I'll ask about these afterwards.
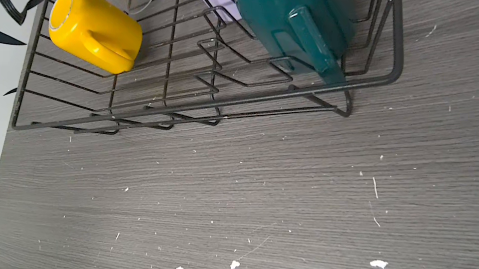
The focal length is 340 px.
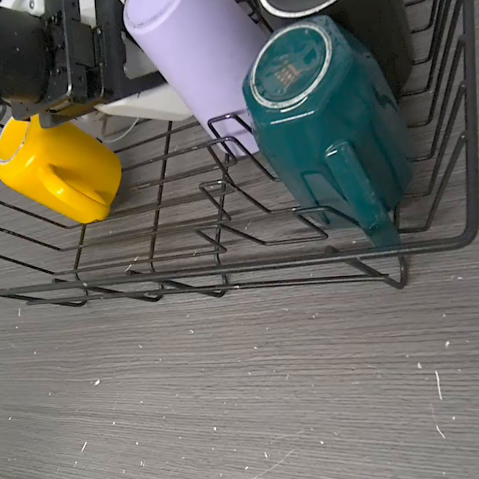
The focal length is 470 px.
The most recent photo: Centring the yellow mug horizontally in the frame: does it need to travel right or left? right
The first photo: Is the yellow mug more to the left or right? left
